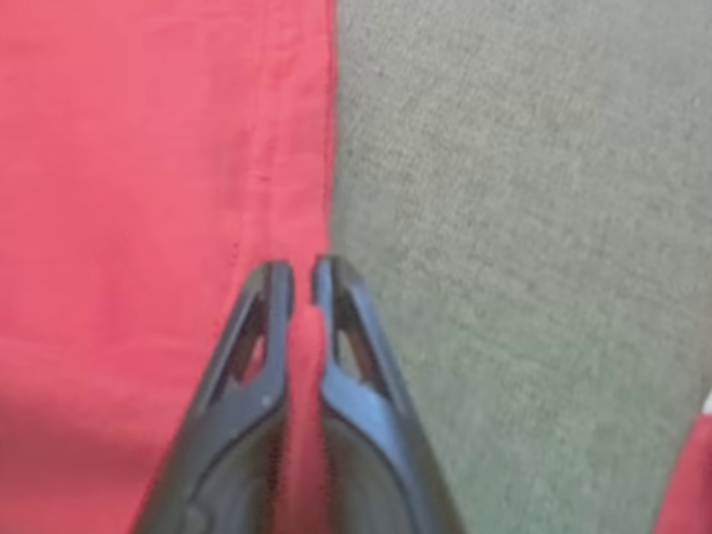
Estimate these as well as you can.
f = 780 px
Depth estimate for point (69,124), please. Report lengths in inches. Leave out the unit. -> 6.7
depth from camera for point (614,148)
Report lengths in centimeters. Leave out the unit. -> 20.2
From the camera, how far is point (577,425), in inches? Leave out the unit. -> 6.3
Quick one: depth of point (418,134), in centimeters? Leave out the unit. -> 19.5
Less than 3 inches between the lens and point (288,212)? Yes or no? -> No
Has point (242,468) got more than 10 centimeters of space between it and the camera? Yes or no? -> No
